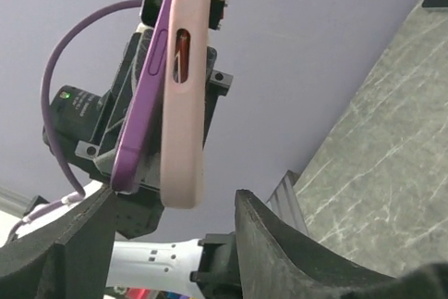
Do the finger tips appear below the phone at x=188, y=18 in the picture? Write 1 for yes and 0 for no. 1
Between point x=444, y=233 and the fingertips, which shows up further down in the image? point x=444, y=233
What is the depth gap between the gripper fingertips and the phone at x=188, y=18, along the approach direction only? about 1.7 inches
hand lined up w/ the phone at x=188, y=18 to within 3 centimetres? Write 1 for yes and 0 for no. 0
